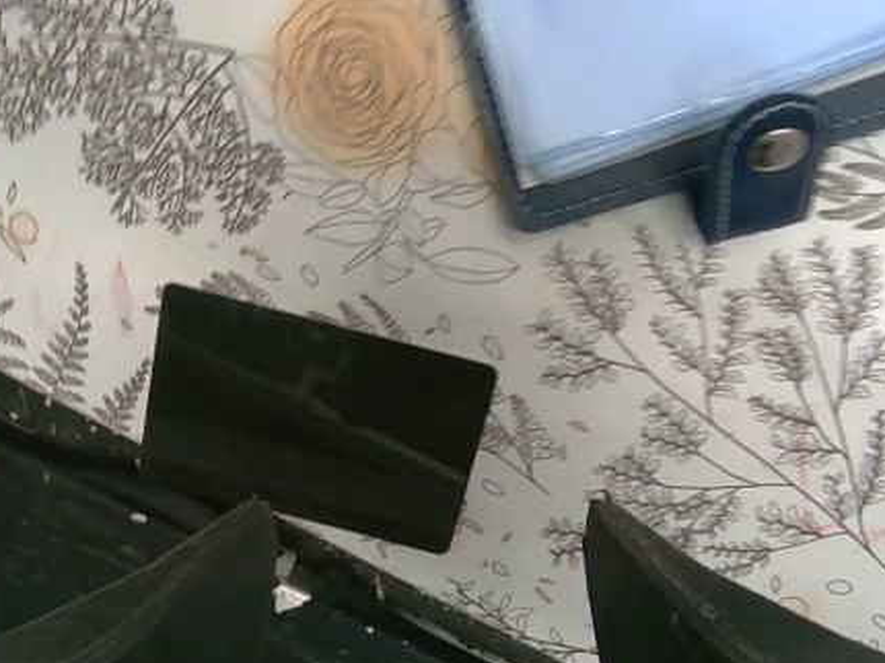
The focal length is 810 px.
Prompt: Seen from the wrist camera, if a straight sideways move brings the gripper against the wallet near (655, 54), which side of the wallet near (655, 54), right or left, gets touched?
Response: left

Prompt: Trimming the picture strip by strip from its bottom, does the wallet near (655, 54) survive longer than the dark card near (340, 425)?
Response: yes

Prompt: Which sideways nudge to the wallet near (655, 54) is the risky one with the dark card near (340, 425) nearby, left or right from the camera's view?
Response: left

